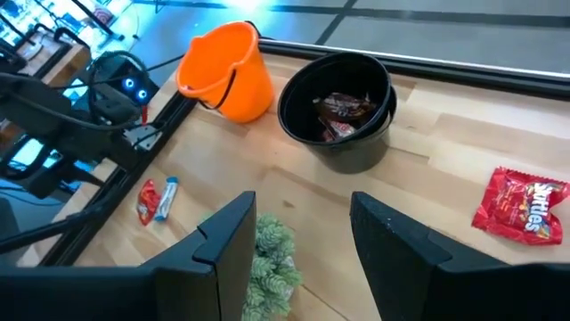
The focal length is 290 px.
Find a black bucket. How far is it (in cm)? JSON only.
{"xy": [347, 72], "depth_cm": 41.0}
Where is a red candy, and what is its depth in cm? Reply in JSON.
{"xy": [513, 215], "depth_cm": 30.6}
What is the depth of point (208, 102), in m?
0.494
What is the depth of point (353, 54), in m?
0.382
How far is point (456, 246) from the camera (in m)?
0.065
